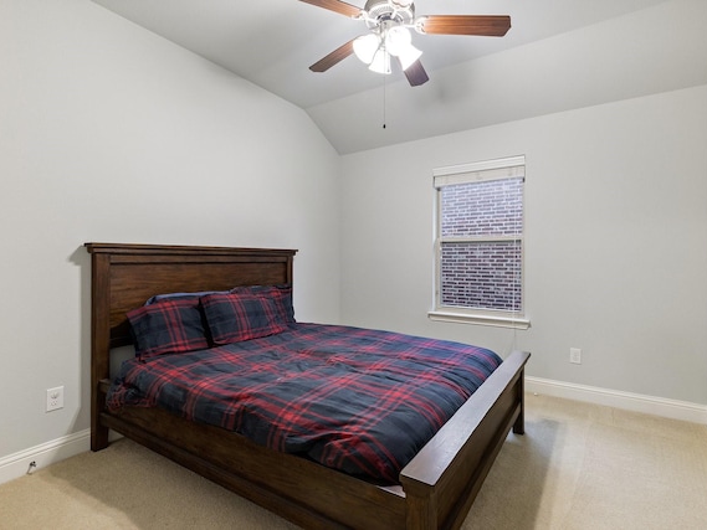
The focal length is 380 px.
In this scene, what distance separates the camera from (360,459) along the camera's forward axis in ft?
4.14

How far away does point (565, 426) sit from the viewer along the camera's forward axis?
2582 millimetres

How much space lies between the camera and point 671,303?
271 cm

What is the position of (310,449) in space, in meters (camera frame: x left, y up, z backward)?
(0.16, -0.67, -1.38)

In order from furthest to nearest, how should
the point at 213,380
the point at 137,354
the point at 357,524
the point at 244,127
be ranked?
the point at 244,127
the point at 137,354
the point at 213,380
the point at 357,524

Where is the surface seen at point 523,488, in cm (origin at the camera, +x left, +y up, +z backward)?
(-87, -114, -189)

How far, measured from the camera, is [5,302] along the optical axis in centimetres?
207

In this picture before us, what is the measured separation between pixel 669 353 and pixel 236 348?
122 inches

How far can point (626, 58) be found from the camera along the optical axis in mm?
2607

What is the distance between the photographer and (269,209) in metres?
3.61

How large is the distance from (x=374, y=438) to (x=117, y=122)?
2.55 m

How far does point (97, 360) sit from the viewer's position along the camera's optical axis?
2365 mm

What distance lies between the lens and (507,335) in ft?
11.1

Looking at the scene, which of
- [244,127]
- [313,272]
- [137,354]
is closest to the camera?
[137,354]

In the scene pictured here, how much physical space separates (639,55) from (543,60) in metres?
0.61

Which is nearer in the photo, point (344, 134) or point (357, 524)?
point (357, 524)

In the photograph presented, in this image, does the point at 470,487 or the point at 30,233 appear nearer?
the point at 470,487

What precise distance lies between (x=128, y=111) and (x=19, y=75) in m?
0.56

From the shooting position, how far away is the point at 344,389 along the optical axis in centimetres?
171

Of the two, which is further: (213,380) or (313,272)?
(313,272)

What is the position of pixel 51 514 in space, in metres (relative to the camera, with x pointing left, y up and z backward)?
(1.39, -1.15, -1.78)

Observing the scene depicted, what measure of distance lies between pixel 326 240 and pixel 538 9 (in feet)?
9.12

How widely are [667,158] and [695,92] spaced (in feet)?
1.55
